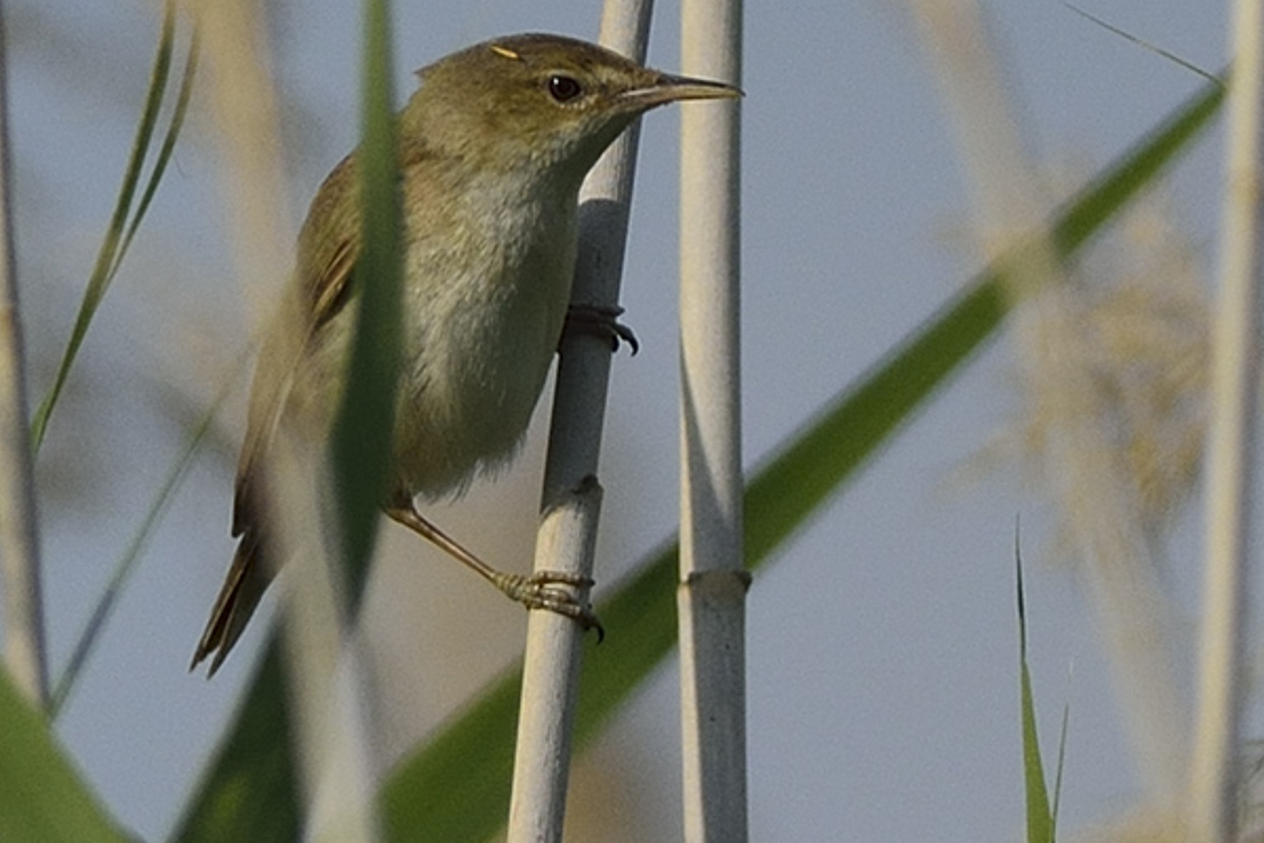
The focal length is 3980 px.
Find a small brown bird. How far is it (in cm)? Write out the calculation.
Position in the image: (458, 289)
Edges: (218, 669), (584, 43)
Size in pixels = sqrt((584 - 218)**2 + (669 - 43)**2) = 725 px
Real size ~ 11.0 cm
Depth = focal length * real size / size in pixels = 3980 * 11.0 / 725 = 60.4 cm
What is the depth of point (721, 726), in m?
0.454
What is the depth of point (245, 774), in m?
0.344
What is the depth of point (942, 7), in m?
0.366
